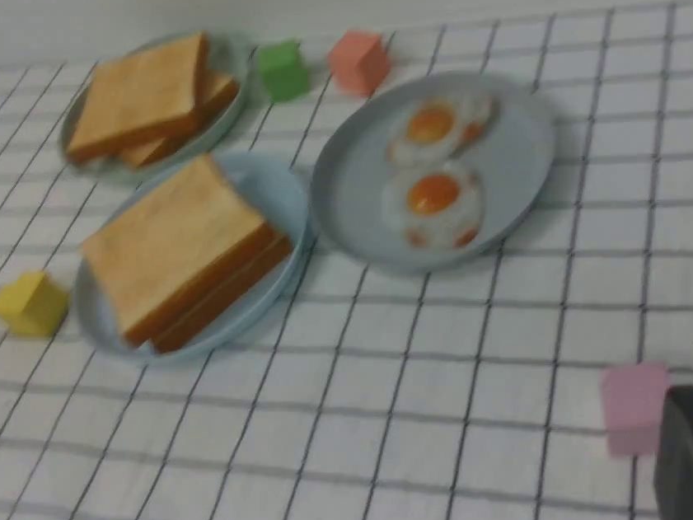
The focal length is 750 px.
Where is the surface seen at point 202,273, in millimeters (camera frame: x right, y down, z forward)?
(-99, 9, 528)

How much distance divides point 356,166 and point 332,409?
0.209m

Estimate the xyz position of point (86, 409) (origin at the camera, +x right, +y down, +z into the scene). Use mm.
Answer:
(-181, 105, 547)

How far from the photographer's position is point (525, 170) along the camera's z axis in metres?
0.537

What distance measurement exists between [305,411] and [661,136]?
1.030 feet

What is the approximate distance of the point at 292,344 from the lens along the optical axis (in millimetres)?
520

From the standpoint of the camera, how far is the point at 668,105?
20.91 inches

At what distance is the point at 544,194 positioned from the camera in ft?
1.716

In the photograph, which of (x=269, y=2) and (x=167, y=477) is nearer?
(x=167, y=477)

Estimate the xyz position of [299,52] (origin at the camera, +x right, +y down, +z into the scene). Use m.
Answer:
(-0.041, -0.184, 0.669)

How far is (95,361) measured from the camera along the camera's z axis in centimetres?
57.3

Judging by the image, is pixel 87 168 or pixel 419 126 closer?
pixel 419 126

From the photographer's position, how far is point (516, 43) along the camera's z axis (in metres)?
0.630

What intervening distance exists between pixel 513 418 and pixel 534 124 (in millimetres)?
235

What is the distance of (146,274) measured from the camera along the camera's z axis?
54.6 centimetres

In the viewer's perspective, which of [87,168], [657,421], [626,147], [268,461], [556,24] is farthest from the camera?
[87,168]

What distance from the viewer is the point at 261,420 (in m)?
0.491

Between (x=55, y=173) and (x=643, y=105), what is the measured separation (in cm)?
53.9

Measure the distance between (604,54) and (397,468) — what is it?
0.369 m

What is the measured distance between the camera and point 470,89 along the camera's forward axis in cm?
59.7

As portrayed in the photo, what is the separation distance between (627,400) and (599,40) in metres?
0.343

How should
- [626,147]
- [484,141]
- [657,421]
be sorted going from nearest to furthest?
[657,421]
[626,147]
[484,141]

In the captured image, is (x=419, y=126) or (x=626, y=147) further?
(x=419, y=126)
